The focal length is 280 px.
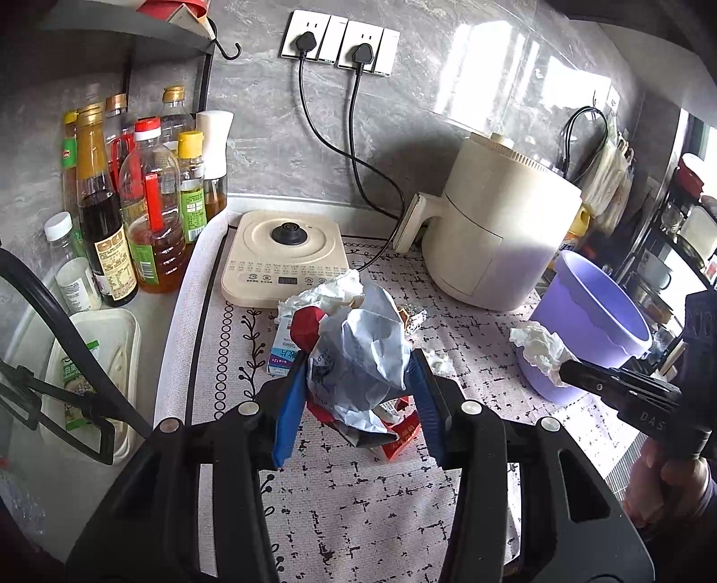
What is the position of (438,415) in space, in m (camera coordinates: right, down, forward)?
(0.025, 0.039, 0.076)

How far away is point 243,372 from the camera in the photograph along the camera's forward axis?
256mm

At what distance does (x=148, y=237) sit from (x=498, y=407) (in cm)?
47.0

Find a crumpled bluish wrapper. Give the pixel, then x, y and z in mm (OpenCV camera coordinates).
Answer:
(358,354), at (0, 25, 104)

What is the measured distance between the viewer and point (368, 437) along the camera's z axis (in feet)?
0.368

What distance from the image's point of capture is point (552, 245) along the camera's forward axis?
353 millimetres

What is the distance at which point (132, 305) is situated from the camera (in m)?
0.269

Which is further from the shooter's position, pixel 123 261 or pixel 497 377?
pixel 497 377

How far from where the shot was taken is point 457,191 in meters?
0.386

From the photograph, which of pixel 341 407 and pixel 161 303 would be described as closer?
pixel 341 407

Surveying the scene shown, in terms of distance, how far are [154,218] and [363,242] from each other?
35.9 centimetres

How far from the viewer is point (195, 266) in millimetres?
314

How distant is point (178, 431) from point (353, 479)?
0.633ft

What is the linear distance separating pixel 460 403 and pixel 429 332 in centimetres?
29.5

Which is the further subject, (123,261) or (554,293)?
(554,293)

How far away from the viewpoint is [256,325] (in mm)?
307

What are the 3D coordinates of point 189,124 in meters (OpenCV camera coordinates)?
(-0.238, -0.230, 0.286)

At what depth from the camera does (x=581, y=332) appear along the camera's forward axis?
0.237 meters
